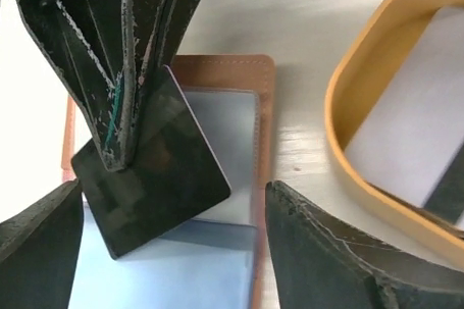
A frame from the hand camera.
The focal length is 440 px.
Prompt: What side-to-side motion aligns the claw with the card holder at column 225, row 82, in centimetres?
Response: 2.3 right

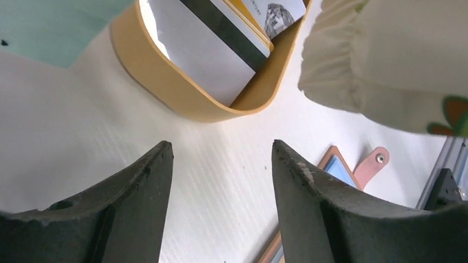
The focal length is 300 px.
Prompt: What side-to-side motion aligns the claw with the tan oval dish at column 149, row 66, in centimetres?
Response: 3.6 left

